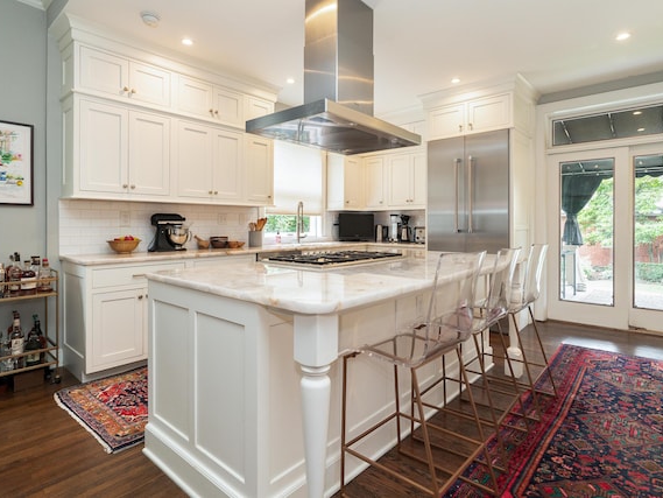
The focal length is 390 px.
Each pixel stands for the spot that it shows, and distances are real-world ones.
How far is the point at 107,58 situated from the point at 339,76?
1972 millimetres

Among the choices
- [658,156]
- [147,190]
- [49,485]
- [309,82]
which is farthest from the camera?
[658,156]

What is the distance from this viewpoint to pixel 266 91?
4276 mm

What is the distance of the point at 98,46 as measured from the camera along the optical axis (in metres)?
3.08

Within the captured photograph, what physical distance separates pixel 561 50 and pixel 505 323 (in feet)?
8.77

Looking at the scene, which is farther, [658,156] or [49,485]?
[658,156]

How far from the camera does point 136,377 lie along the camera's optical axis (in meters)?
2.95

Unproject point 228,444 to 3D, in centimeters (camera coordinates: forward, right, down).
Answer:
(154, -40, 77)

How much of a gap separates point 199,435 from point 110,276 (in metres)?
1.70

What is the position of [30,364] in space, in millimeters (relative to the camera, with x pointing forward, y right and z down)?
(2861, -2160, 829)

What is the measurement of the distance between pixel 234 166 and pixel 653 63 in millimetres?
4233

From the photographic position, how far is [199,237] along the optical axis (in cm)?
412

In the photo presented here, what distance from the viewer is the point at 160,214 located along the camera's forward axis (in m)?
3.71

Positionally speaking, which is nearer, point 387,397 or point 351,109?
point 387,397

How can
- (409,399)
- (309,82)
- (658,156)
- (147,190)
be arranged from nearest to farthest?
(409,399)
(309,82)
(147,190)
(658,156)

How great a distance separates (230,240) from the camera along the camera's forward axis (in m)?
4.33

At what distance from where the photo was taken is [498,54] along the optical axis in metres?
3.53

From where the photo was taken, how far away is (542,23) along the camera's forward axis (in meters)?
2.99

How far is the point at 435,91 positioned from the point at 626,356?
329 cm

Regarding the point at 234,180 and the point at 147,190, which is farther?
the point at 234,180

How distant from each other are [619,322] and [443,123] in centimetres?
298

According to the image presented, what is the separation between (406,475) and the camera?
1814 millimetres

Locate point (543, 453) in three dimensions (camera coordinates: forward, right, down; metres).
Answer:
(1.98, 1.08, 1.04)
